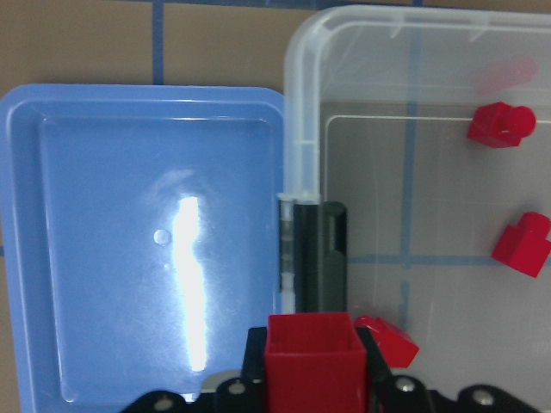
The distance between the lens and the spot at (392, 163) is 384 millimetres.
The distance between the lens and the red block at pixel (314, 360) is 122 millimetres.
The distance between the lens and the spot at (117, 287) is 386 millimetres.
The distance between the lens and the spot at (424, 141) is 382 millimetres.
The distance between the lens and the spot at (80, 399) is 397 millimetres.
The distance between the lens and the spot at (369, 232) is 391 millimetres.
